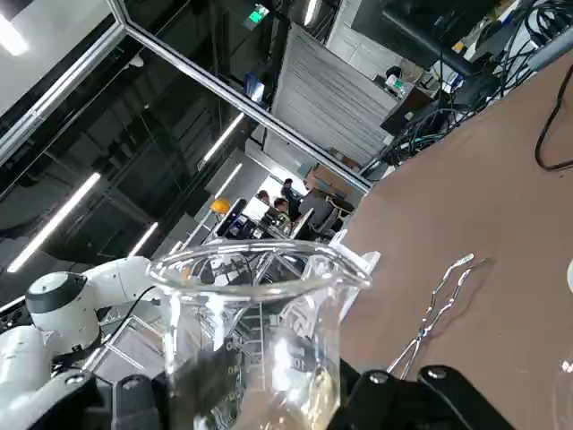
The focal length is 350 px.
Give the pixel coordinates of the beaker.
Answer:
(260, 331)

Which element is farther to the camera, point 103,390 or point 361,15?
point 361,15

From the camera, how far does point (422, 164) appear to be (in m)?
0.892

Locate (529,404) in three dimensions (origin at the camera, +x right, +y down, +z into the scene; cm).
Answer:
(17.5, 13.6, 25.0)

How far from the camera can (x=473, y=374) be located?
1.025 feet

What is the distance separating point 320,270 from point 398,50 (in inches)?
47.93

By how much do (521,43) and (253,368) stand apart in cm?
96.0

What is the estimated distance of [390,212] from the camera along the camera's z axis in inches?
34.66

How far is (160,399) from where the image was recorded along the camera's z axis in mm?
113

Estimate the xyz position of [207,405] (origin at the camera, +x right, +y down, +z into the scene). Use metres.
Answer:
(-0.026, 0.062, 0.113)

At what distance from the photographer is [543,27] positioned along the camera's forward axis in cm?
58.5

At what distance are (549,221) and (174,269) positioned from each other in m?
0.371

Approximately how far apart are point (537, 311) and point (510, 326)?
2.7cm

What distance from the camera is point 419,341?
408mm

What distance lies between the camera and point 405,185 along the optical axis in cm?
91.3

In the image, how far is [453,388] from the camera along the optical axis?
0.102m

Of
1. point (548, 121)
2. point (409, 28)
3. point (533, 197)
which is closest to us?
point (533, 197)

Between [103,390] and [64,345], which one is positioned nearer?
[103,390]
